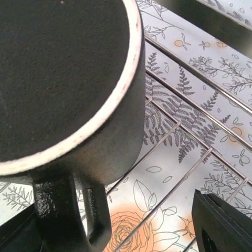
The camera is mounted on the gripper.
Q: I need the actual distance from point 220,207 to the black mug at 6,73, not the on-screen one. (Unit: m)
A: Estimated: 0.08 m.
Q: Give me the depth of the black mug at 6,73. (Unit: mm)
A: The black mug at 6,73 sits about 68 mm away.
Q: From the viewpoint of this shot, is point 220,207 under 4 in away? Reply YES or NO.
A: YES
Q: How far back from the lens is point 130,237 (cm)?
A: 17 cm from the camera.
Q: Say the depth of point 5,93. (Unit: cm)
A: Its depth is about 7 cm.
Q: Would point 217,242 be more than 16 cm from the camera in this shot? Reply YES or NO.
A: NO
